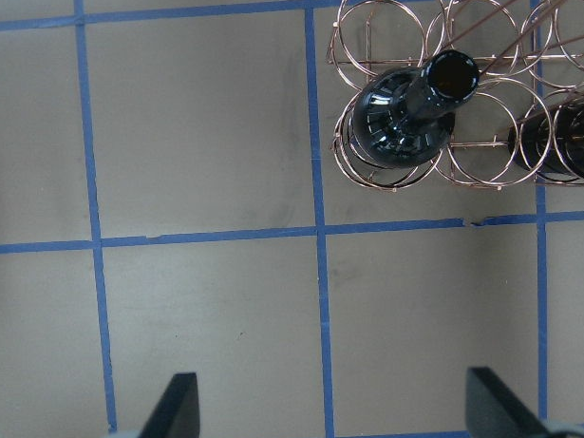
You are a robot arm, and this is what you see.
Along the camera's viewing axis, pixel column 319, row 256 is 47.7 cm out.
Measured from the camera, pixel column 222, row 397 is 49.3 cm away.
Looking through the camera, pixel column 421, row 218 is about 47.0 cm away.
The depth of pixel column 46, row 8 is 46.4 cm.
